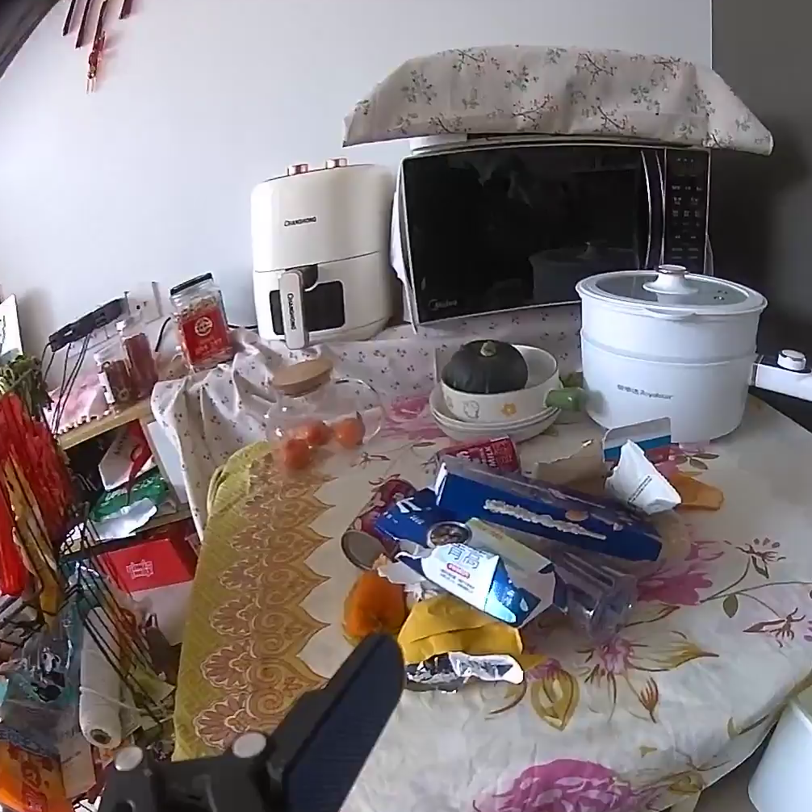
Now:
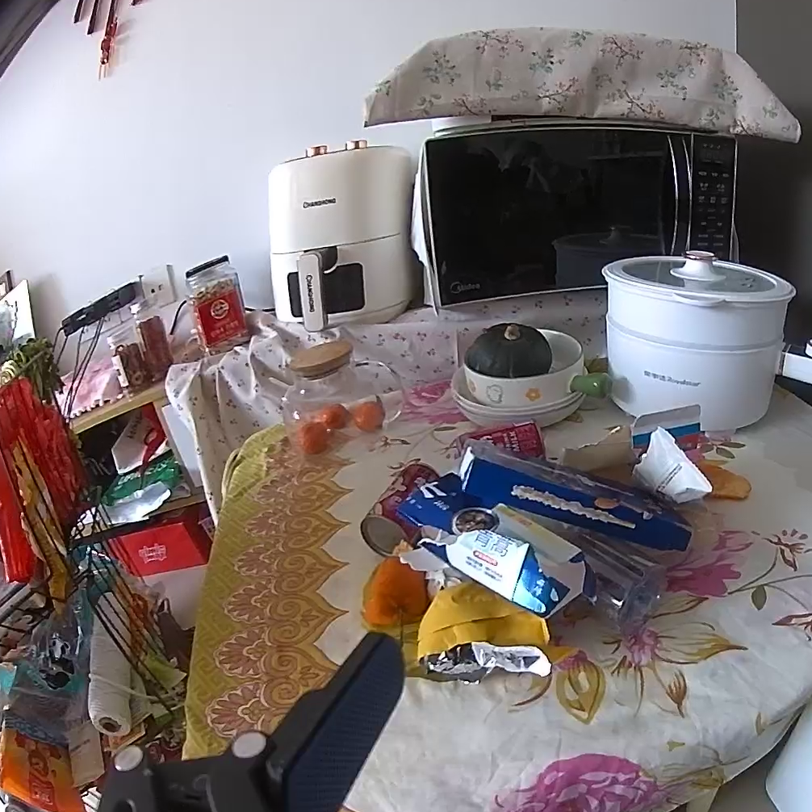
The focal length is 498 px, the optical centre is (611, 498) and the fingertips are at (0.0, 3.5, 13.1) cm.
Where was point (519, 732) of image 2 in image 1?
[495, 739]
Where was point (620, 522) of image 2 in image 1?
[590, 534]
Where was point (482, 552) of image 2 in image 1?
[455, 565]
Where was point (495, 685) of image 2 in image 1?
[472, 694]
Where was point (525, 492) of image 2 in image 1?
[497, 506]
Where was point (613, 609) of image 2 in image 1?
[585, 619]
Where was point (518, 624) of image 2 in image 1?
[493, 634]
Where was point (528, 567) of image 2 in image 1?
[498, 578]
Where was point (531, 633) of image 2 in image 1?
[505, 642]
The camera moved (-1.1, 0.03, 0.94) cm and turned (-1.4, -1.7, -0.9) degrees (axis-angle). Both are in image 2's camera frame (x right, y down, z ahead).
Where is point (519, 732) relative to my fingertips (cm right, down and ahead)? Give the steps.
Same point in image 1: (495, 739)
Lens distortion: too large to triangulate
Estimated depth: about 29.4 cm
Right of the camera: about -6.0 cm
Down from the camera: about 15.2 cm
From the fingertips = (right, down, depth) - fingertips = (-6.0, 15.2, 29.4) - (0.0, 3.5, 13.1) = (-6.0, 11.7, 16.3) cm
Between the fingers? no
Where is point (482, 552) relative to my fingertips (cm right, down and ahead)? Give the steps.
Same point in image 1: (455, 565)
Lens distortion: too large to triangulate
Estimated depth: about 28.9 cm
Right of the camera: about -7.7 cm
Down from the camera: about 3.2 cm
From the fingertips = (right, down, depth) - fingertips = (-7.7, 3.2, 28.9) - (0.0, 3.5, 13.1) = (-7.7, -0.3, 15.8) cm
Between the fingers? no
